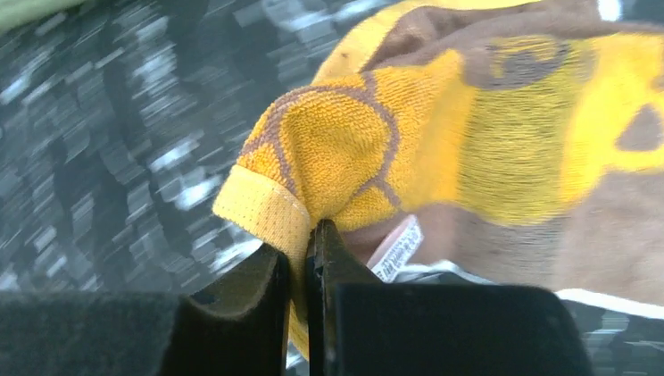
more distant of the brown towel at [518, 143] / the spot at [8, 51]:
The spot at [8, 51].
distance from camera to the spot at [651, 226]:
148 millimeters.
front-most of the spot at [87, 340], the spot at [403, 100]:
The spot at [87, 340].
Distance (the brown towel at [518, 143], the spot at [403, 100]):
53 millimeters.
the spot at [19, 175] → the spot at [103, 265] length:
92 millimeters.
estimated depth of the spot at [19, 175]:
279 millimeters.
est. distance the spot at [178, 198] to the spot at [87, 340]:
238 millimeters.
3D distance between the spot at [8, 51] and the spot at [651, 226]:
380 millimeters.
